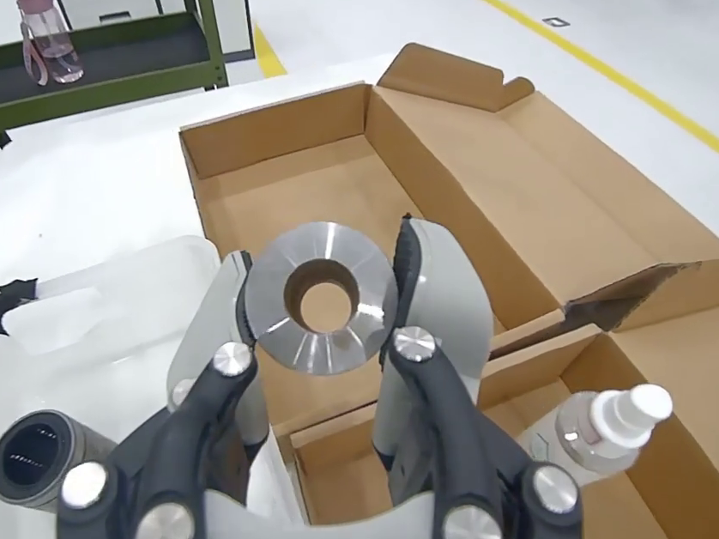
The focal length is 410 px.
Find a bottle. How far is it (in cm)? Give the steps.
Position in the image: (594, 435)
Edge pixels: (576, 394), (631, 465)
Size in the image = sqrt((631 - 576)^2 + (465 - 394)^2) = 90 px
True size ≈ 4.0 cm
Distance from the camera = focal length * true size / size in the image = 410 * 4.0 / 90 = 18.2 cm
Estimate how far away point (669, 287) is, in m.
0.253
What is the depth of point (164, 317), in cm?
32.8
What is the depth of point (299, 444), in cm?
22.6
